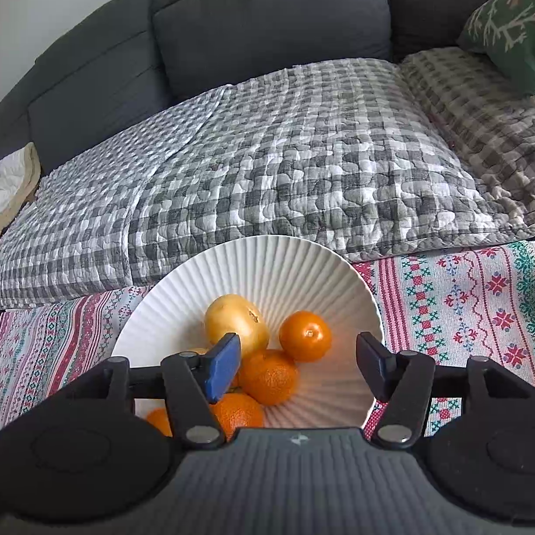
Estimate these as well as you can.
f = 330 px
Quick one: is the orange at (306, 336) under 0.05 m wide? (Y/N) Y
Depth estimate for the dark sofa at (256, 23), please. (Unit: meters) Roughly 0.539 m.
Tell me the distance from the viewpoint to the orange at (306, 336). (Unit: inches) I'd estimate 7.4 in.
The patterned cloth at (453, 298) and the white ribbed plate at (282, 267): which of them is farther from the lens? The farther one is the white ribbed plate.
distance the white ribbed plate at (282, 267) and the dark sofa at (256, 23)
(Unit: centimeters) About 58.5 cm apart.
